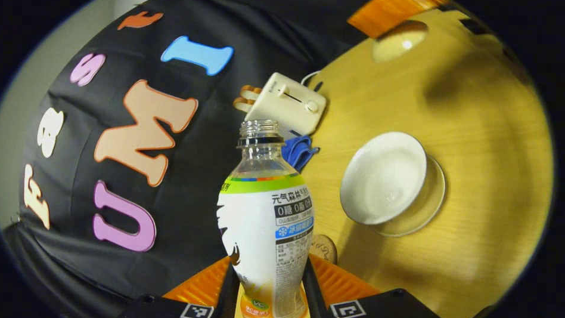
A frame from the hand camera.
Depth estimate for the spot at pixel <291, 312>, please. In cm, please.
About 9.4 cm.
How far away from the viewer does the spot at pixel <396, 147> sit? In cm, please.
I'd estimate 13.9 cm.
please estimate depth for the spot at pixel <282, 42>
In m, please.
It's 0.665 m away.
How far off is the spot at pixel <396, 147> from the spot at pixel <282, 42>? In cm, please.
Approximately 76.5 cm.
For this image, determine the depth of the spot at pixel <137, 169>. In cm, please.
Its depth is about 51.2 cm.
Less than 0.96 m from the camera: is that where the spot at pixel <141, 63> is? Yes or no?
Yes.
